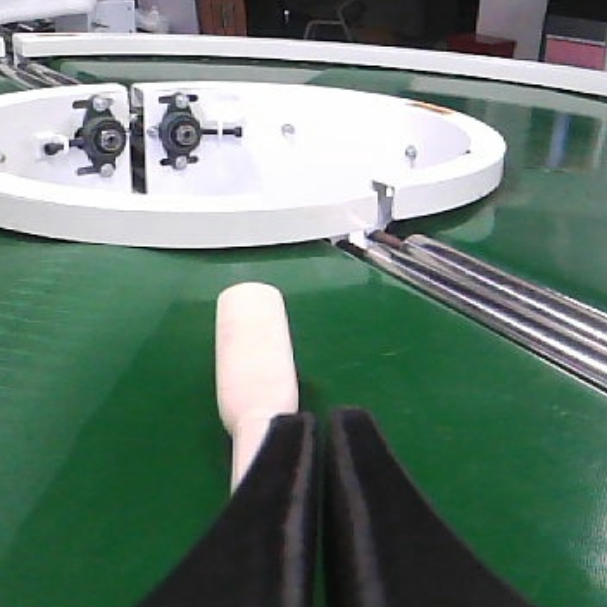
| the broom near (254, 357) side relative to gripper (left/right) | left |
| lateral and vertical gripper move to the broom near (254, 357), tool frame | left: 2.9 cm / down: 12.1 cm |
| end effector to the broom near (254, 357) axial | 26.7 cm |
